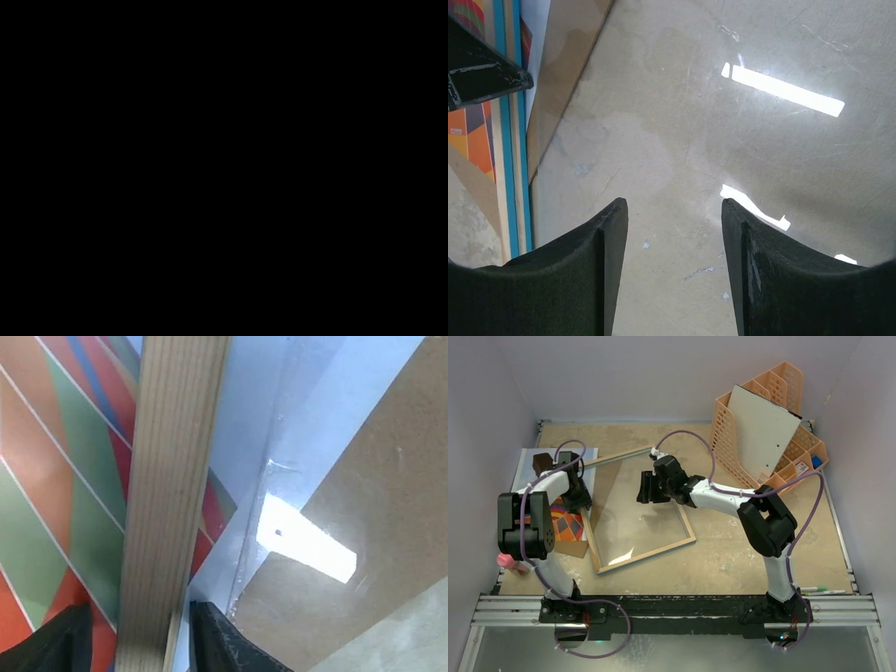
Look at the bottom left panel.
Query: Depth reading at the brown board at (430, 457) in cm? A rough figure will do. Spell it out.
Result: thirteen centimetres
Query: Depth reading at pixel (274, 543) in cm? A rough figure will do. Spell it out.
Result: fourteen centimetres
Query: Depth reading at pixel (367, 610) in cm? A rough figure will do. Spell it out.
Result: sixteen centimetres
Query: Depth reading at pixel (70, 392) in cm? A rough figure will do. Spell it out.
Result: eleven centimetres
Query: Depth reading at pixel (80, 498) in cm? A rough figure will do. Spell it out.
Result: thirteen centimetres
